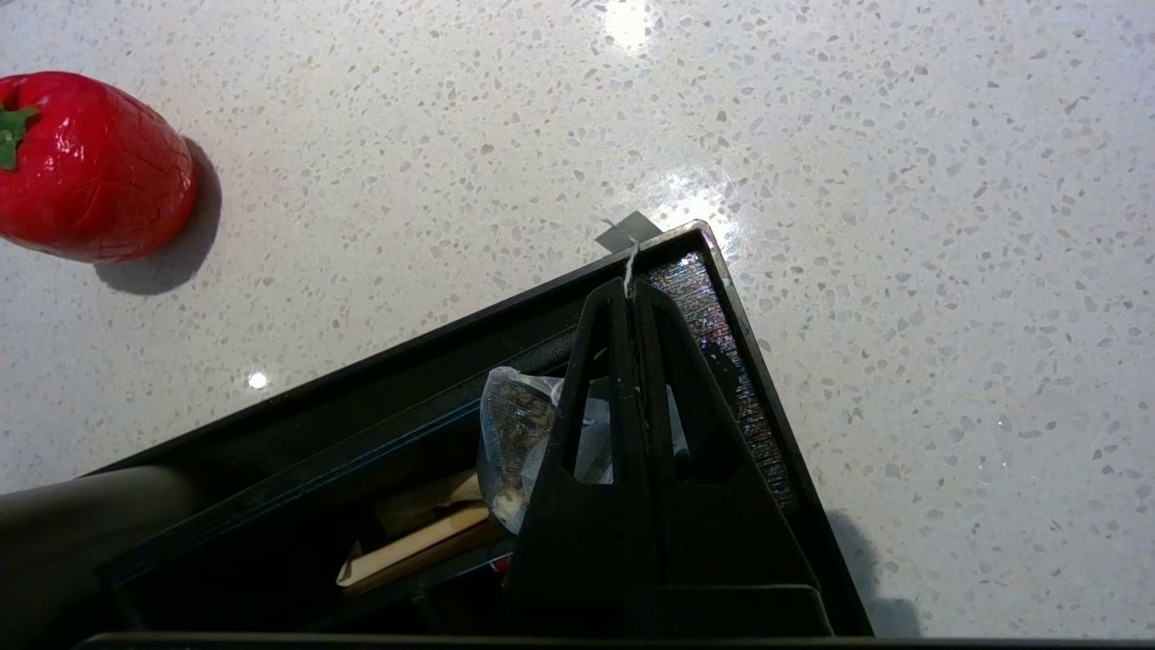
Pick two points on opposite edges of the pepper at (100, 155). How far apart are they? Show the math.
Actual size ~ 6.8 cm
Edges: (100, 81), (100, 262)
Size in pixels = 262 - 81 = 181 px
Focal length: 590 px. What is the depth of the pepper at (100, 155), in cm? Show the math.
Distance = focal length * actual size / size in pixels = 590 * 6.8 / 181 = 22.2 cm
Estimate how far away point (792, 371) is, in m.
0.20
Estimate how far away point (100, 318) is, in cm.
27.0
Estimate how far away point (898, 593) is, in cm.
19.3
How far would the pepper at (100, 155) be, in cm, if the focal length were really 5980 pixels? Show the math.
Distance = focal length * actual size / size in pixels = 5980 * 6.8 / 181 = 224.7 cm
